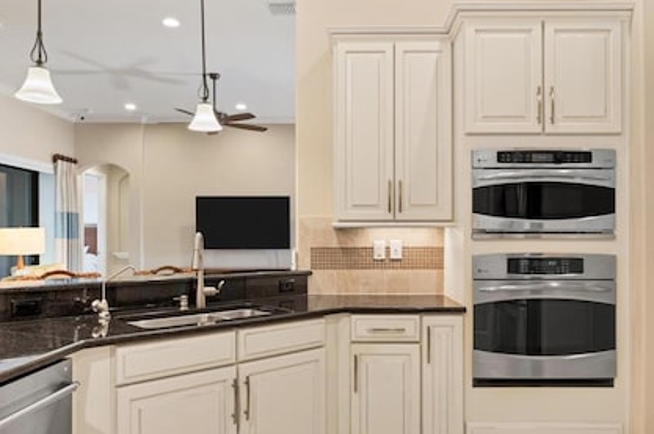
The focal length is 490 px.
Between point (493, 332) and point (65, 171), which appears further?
point (65, 171)

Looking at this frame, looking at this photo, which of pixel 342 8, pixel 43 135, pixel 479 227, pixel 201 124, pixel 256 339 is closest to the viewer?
pixel 256 339

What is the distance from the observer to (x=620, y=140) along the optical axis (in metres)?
2.57

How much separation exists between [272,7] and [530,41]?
2.41 metres

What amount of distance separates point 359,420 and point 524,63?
6.86 ft

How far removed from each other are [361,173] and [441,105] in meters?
0.60

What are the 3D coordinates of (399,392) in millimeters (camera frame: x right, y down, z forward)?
(382, 930, 2522)

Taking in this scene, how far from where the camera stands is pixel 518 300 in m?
2.56

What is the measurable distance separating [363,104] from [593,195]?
1.35 metres

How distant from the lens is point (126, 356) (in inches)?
72.0

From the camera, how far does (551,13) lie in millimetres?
2635

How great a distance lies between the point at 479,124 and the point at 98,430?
2270 millimetres

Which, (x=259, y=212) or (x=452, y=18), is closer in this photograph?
(x=452, y=18)

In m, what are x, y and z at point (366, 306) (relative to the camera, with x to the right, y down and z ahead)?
(0.21, 0.48, 2.59)

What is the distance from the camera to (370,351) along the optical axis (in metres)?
2.54

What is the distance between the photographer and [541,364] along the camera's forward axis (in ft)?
8.24

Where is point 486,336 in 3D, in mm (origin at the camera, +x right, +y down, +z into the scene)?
(851, 636, 2547)

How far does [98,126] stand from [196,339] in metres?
7.08

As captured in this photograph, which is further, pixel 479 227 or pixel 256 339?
pixel 479 227

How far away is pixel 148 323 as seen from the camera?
2.34 m

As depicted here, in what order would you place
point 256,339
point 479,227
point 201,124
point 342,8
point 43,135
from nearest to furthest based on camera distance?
point 256,339 < point 479,227 < point 342,8 < point 201,124 < point 43,135

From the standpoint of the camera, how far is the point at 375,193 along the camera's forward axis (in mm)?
2858

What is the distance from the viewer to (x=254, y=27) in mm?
4675
